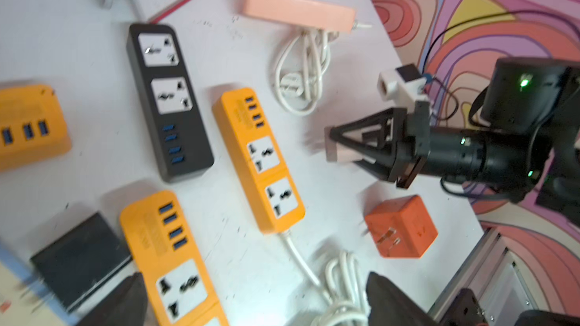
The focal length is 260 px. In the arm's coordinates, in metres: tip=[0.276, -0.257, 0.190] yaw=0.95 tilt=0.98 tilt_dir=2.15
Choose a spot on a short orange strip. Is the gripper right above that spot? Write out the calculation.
Short orange strip: pixel (178, 278)
Going straight down, the gripper lands at: (166, 278)
Error right in the picture ≈ 0.010 m
Error up in the picture ≈ 0.000 m
Picture right, in the arm's axes = (cos(yaw), sin(yaw)) = (cos(0.95), sin(0.95)) = (0.582, 0.813)
Picture up, in the arm's axes = (-sin(yaw), cos(yaw)) = (-0.813, 0.582)
Move = error right · picture right + error up · picture up = 0.010 · (0.582, 0.813) + 0.000 · (-0.813, 0.582) = (0.006, 0.008) m
New position = tip + move = (0.276, -0.257) + (0.006, 0.008) = (0.282, -0.249) m
Distance to move = √(0.006² + 0.008²) = 0.010 m
Lined up (within 0.02 m)? 0.010 < 0.02, so yes
